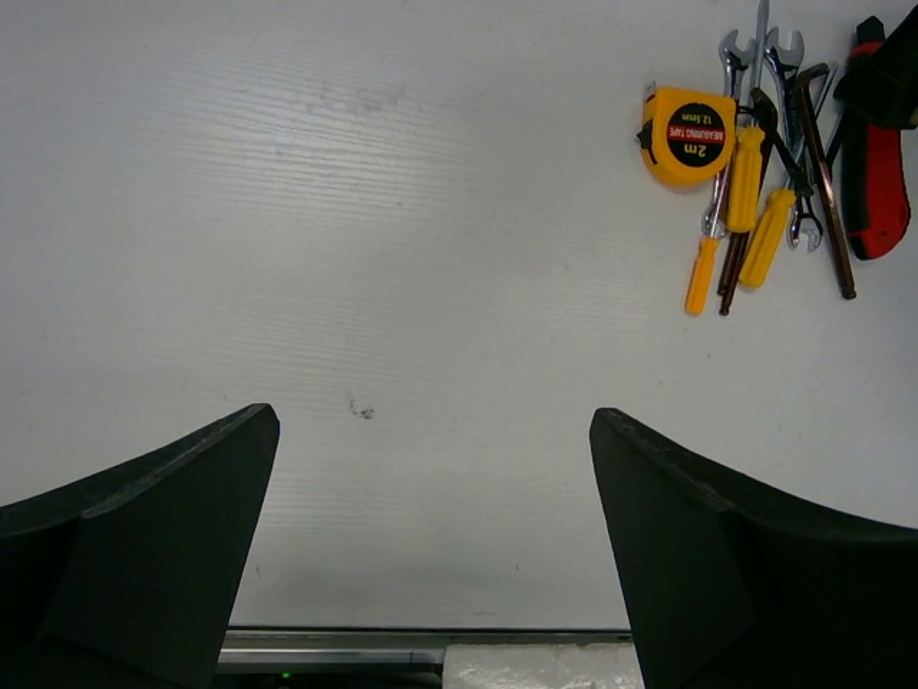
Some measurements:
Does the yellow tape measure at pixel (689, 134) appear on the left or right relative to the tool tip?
right
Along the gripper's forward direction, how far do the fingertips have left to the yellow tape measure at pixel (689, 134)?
approximately 0.243 m
